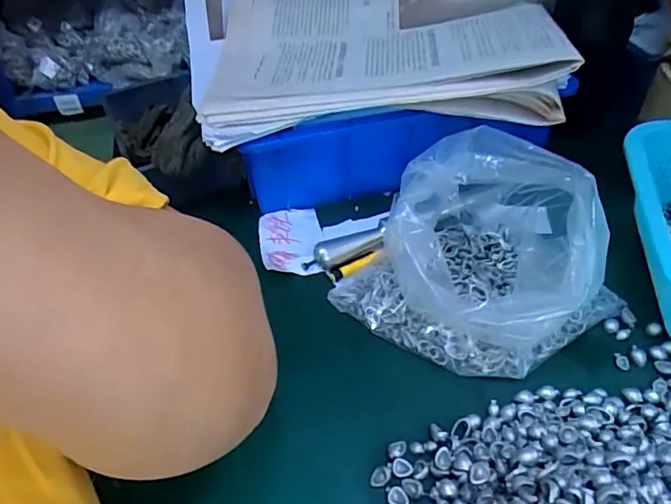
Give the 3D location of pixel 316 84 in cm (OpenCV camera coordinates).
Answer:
(-1.5, -13.1, 41.9)

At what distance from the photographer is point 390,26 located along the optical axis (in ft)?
1.677

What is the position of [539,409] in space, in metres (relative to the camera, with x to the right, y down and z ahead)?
(0.126, 0.097, 0.331)

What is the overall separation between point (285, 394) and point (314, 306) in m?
0.079

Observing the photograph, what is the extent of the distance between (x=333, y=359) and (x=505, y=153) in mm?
188

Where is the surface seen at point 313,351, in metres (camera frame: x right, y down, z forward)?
(-0.016, 0.070, 0.377)

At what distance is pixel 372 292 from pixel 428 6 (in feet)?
1.056

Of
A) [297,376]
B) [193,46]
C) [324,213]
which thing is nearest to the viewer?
[297,376]

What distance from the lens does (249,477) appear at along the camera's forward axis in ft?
1.013

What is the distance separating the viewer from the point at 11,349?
0.111m

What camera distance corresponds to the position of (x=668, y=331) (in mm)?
361

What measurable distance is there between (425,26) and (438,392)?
31.3cm

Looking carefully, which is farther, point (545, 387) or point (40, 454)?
point (545, 387)

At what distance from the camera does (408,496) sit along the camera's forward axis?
0.996 feet

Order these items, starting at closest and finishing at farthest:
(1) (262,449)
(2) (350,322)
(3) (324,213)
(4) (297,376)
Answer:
(1) (262,449)
(4) (297,376)
(2) (350,322)
(3) (324,213)

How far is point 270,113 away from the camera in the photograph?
411 millimetres

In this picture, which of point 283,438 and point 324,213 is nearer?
point 283,438

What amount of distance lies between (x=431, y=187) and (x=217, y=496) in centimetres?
24.6

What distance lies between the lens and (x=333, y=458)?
0.322 m

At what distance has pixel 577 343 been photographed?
0.370 m

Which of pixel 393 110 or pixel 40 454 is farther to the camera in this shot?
pixel 393 110

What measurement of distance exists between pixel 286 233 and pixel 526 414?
9.28 inches

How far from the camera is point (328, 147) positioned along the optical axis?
0.456 m
